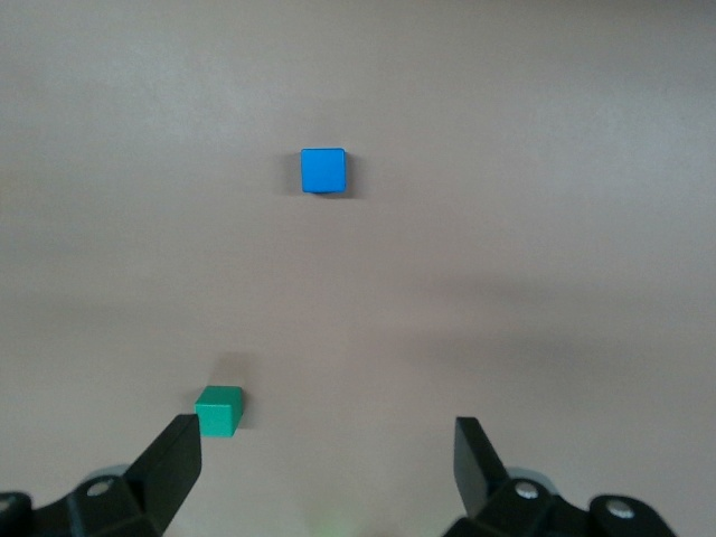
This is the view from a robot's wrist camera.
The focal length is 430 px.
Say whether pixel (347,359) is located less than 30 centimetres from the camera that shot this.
no

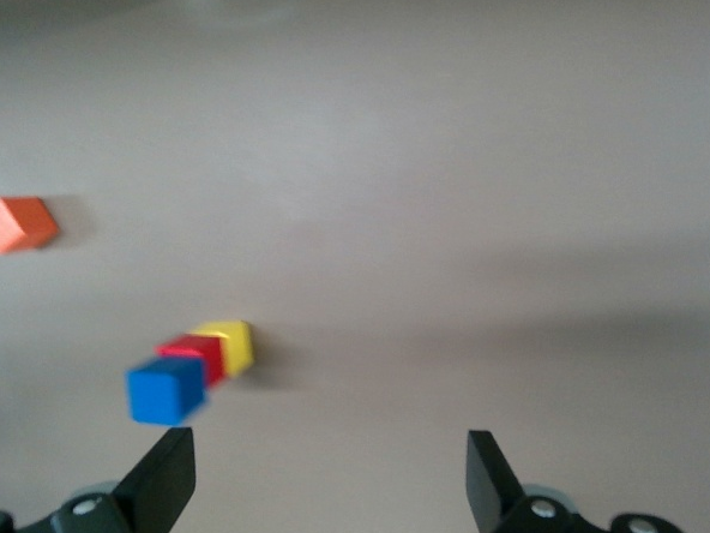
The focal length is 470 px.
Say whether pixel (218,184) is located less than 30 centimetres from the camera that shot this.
no

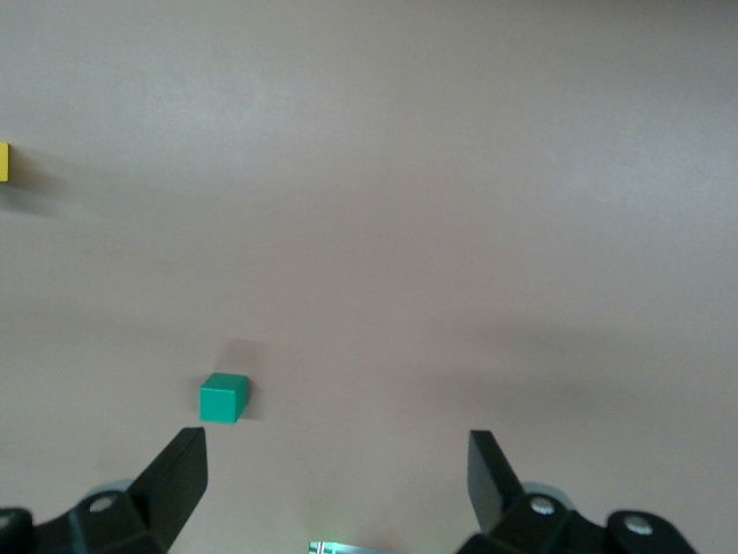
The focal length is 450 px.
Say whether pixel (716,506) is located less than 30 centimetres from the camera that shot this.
no

